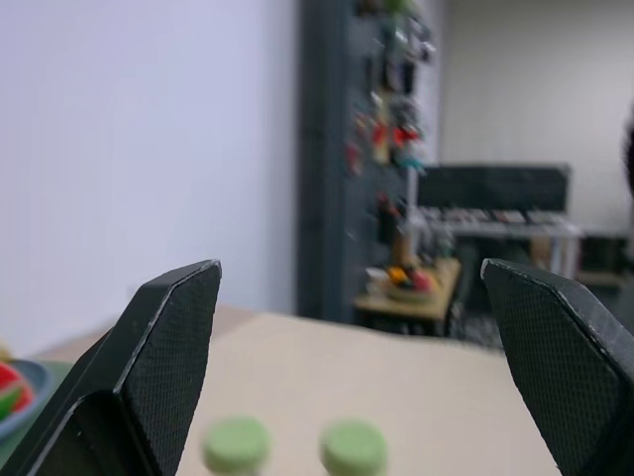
Which is farther out, the spot at 352,449 or the spot at 591,336? -> spot at 352,449
Distance of the spot at 133,439 from the lens in millimetres? Digits only. -> 60
Of the two, the spot at 595,302 and the spot at 498,305, which one is farther back? -> spot at 498,305
Depth to the spot at 527,310, please. Report lengths in millimetres. Digits only. -> 80
What distance is there between the spot at 591,336 and the spot at 139,365 in millimetres? Digits only. -> 74
Estimate the distance between the camera and the spot at 139,365. Report lengths in millimetres. Digits only. -> 61
